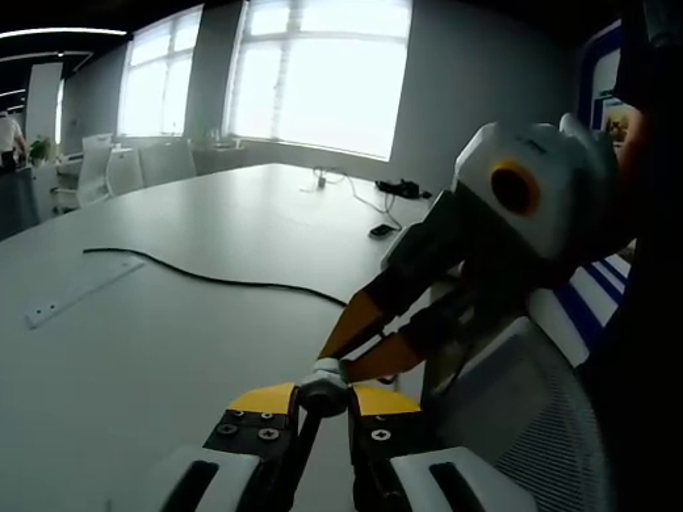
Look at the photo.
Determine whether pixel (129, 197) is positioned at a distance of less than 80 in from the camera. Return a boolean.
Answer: true
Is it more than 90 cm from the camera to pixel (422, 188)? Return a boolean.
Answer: true
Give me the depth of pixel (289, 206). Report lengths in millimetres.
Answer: 1020 mm
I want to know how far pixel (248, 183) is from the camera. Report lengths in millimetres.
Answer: 1293 mm
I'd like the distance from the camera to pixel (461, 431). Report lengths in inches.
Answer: 10.4 in
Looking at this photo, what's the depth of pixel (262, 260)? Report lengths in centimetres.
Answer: 59.7 cm
